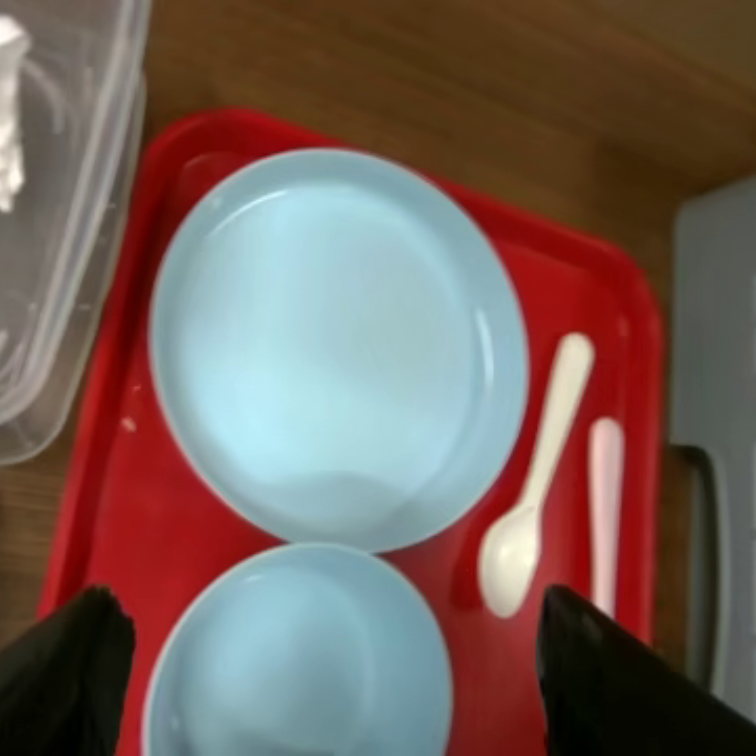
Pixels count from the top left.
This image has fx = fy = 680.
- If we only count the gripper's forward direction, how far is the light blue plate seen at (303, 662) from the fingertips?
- Looks like 5.4 inches.
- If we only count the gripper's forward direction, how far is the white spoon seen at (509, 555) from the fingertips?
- Looks like 7.5 inches.
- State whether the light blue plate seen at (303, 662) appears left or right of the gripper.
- It's left for the light blue plate seen at (303, 662).
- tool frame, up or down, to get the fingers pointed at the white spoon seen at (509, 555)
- In the gripper's frame, pointing straight at the white spoon seen at (509, 555) requires the gripper to move down.
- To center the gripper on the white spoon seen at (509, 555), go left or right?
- Hmm, right.
